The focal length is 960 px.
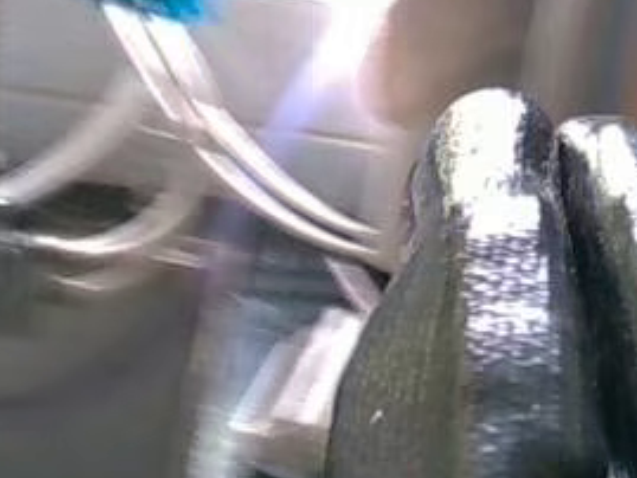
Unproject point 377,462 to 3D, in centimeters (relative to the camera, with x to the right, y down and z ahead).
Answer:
(0.4, 1.3, 5.9)

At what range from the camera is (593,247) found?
0.235 ft

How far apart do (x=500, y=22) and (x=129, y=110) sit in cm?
21.5

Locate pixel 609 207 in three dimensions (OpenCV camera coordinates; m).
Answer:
(0.023, -0.003, 0.073)

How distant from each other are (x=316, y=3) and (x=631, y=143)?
0.435m

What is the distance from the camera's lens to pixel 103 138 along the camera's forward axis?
1.615 feet

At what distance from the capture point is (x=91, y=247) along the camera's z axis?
1.283 feet

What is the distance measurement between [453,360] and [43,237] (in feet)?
1.127

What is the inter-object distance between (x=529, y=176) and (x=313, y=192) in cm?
43.6

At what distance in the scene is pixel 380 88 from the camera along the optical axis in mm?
385

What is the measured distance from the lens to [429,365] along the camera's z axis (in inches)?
2.41

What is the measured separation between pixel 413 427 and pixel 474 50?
32.5 centimetres

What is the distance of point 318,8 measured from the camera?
19.50 inches

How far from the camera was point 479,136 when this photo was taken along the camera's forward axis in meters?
0.083

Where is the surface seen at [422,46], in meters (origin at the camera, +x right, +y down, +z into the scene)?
(0.042, -0.077, 0.370)

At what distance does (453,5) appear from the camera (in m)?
0.361

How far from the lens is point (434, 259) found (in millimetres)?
68

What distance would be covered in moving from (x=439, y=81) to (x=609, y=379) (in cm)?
32.0
